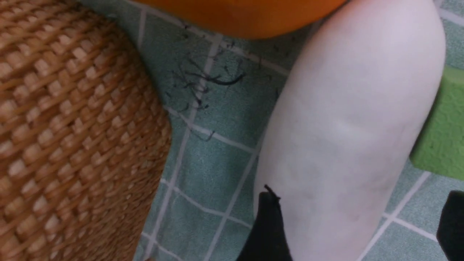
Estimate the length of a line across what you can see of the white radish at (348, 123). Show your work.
Real size ~ 5.2 cm
Edges: (281, 93), (410, 151)
Size in the image = sqrt((410 - 281)**2 + (151 - 93)**2) = 141 px
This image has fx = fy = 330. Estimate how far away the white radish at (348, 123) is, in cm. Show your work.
Depth = focal length * real size / size in the image = 330 * 5.2 / 141 = 12.2 cm
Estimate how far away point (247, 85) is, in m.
0.171
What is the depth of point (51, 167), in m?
0.117
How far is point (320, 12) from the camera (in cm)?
11.7
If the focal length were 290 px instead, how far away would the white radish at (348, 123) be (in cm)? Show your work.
Depth = focal length * real size / size in the image = 290 * 5.2 / 141 = 10.7 cm
